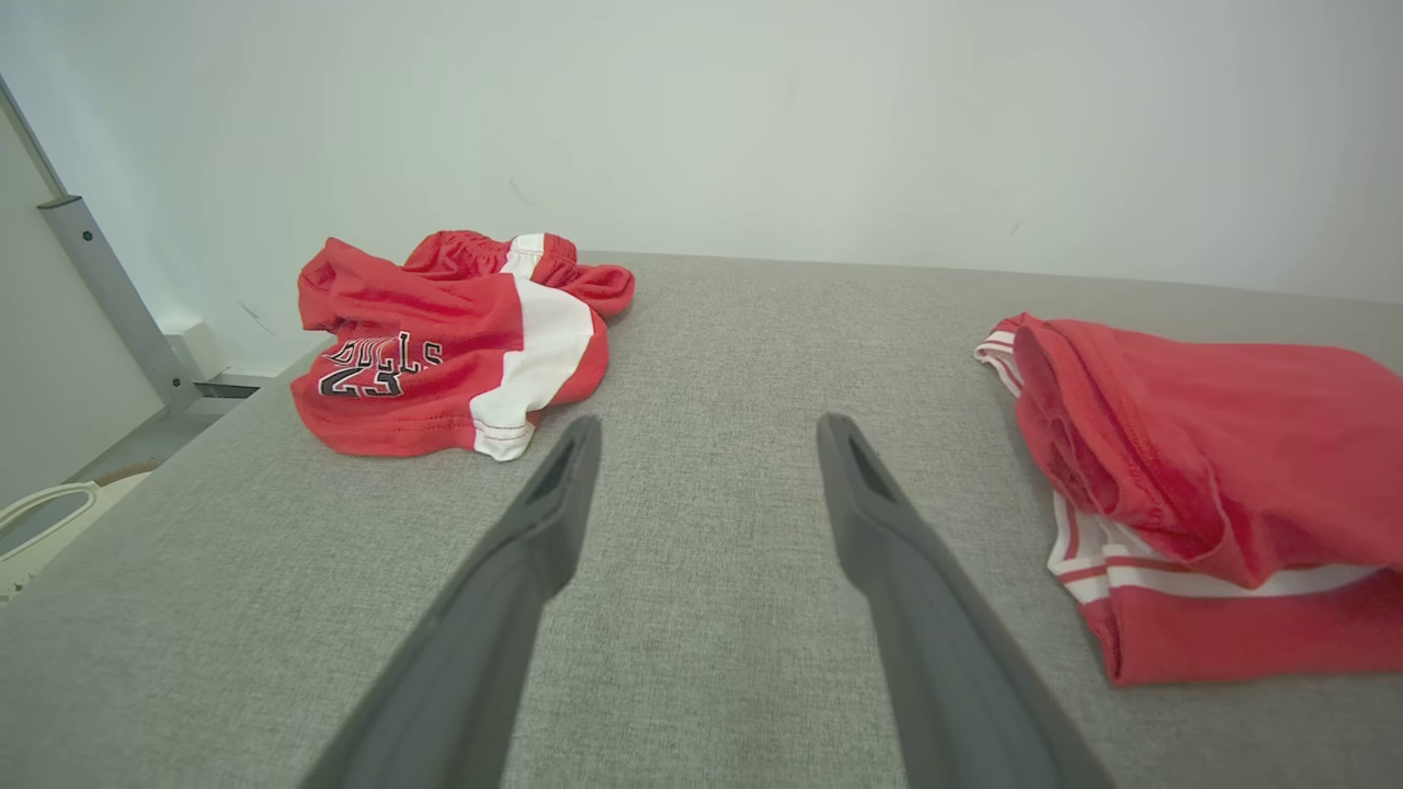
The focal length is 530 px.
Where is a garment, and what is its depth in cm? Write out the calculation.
Location: (469, 346)
Edges: (336, 339), (608, 350)
Size in the image = sqrt((608 - 336)^2 + (350 - 339)^2) = 272 px
Physical size: about 15.2 cm
Depth = focal length * physical size / size in the image = 530 * 15.2 / 272 = 29.6 cm
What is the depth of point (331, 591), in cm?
20.8
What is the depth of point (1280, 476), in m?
0.185
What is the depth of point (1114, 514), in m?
0.183
